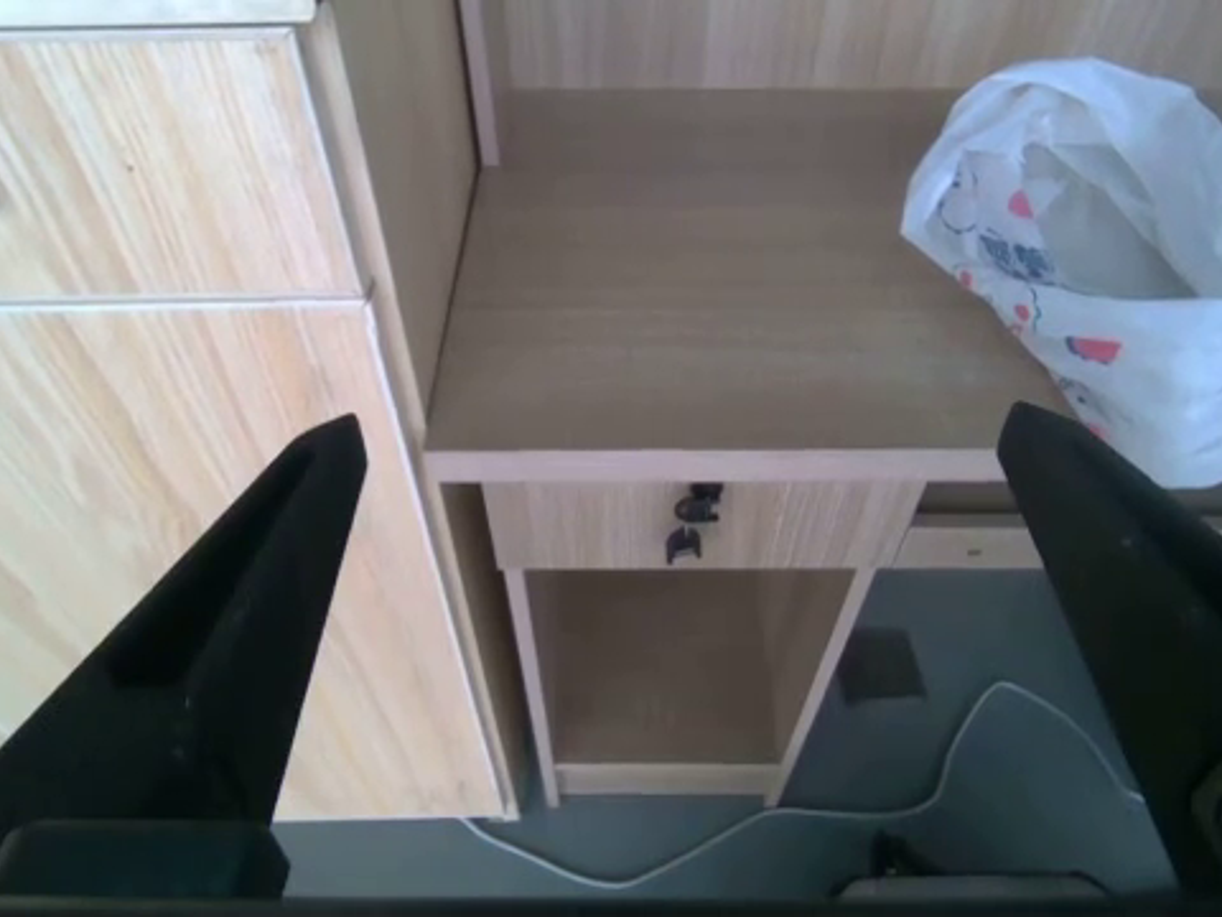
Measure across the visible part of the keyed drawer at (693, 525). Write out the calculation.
True size ≈ 29.1 cm
Opposite edges: (493, 527), (905, 523)
Size in the image = √((905 - 493)² + (527 - 523)²) = 412 px
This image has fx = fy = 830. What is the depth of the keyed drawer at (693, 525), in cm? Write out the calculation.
Distance = focal length × true size / size in the image = 830 × 29.1 / 412 = 58.6 cm
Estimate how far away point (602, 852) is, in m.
1.04
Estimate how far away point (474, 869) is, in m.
1.03
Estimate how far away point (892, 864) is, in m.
1.01
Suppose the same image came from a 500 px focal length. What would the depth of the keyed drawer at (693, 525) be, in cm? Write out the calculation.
Distance = focal length × true size / size in the image = 500 × 29.1 / 412 = 35.3 cm
